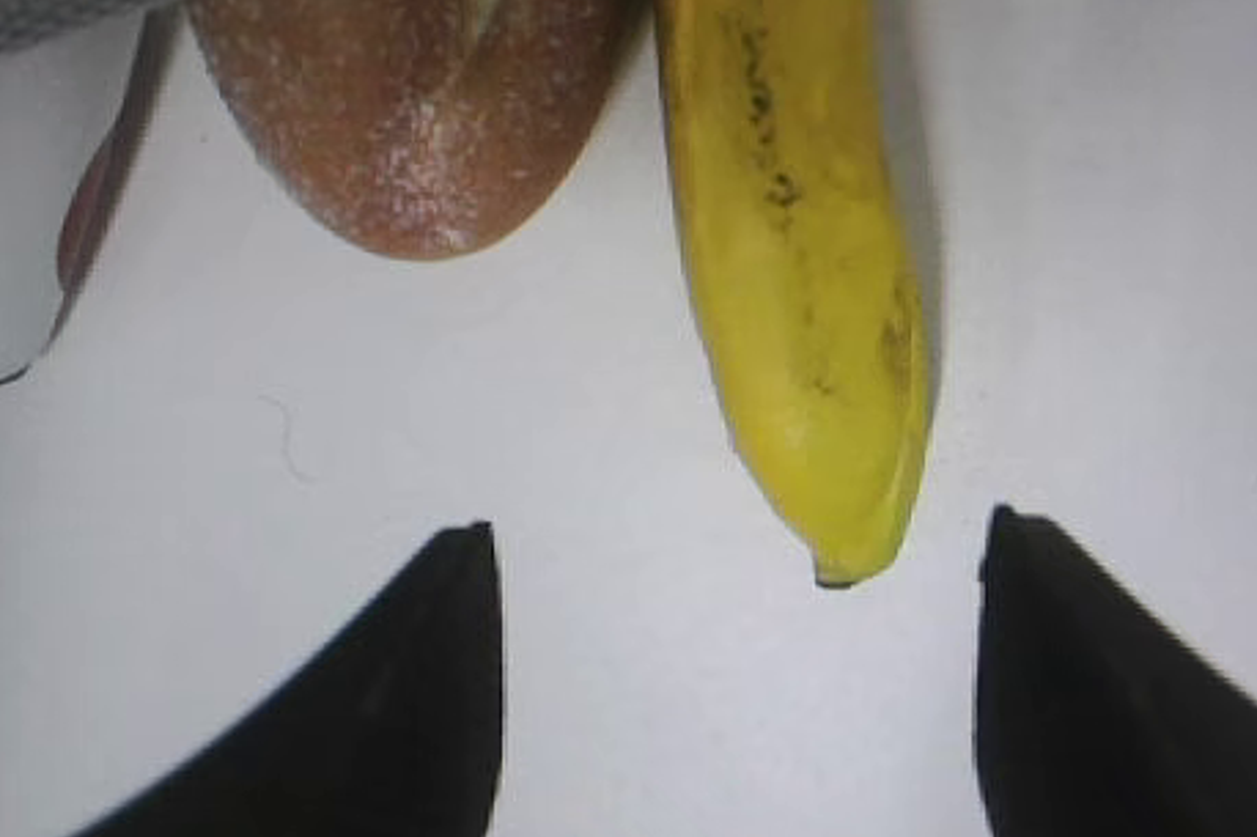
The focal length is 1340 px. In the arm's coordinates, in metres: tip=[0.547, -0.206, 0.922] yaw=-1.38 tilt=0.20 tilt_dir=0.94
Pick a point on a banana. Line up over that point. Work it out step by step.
Banana: at (797, 138)
Spot straight below the gripper: (805, 338)
Error right in the image ≈ -0.001 m
Error up in the image ≈ 0.031 m
Image right, in the arm's axes = (cos(yaw), sin(yaw)) = (cos(-1.38), sin(-1.38)) = (0.190, -0.982)
Image up, in the arm's axes = (-sin(yaw), cos(yaw)) = (0.982, 0.190)
Move = error right × image right + error up × image up = -0.001 × (0.190, -0.982) + 0.031 × (0.982, 0.190) = (0.030, 0.007) m
New position = tip + move = (0.547, -0.206) + (0.030, 0.007) = (0.577, -0.199) m
Length of the move = √(0.030² + 0.007²) = 0.031 m
Lined up already (within 0.02 m)? 0.031 ≥ 0.02, so no
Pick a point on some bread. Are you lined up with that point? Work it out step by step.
Bread: at (415, 31)
Spot straight below the gripper: (805, 338)
Error right in the image ≈ -0.053 m
Error up in the image ≈ 0.047 m
Image right, in the arm's axes = (cos(yaw), sin(yaw)) = (cos(-1.38), sin(-1.38)) = (0.190, -0.982)
Image up, in the arm's axes = (-sin(yaw), cos(yaw)) = (0.982, 0.190)
Move = error right × image right + error up × image up = -0.053 × (0.190, -0.982) + 0.047 × (0.982, 0.190) = (0.036, 0.061) m
New position = tip + move = (0.547, -0.206) + (0.036, 0.061) = (0.583, -0.145) m
Length of the move = √(0.036² + 0.061²) = 0.071 m
Lined up (within 0.02 m)? 0.071 ≥ 0.02, so no
